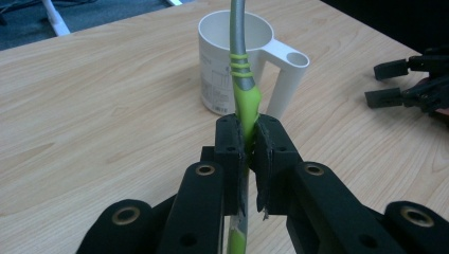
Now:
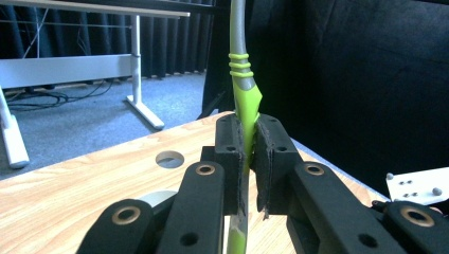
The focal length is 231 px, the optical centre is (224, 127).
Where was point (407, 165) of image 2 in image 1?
out of view
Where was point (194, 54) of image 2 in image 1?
out of view
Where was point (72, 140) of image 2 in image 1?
hidden
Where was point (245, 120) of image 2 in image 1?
moved
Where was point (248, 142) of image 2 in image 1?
moved
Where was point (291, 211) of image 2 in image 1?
on the gripper
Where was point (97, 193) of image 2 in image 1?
[163, 41]
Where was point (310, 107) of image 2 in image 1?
out of view
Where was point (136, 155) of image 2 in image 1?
[189, 15]
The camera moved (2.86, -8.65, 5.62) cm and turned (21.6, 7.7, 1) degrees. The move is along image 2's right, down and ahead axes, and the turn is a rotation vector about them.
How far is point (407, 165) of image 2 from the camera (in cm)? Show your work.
Match in image 1: out of view, so can't triangulate
Estimated depth: about 100.8 cm
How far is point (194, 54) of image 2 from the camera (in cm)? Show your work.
Match in image 1: out of view, so can't triangulate
Estimated depth: about 245.7 cm
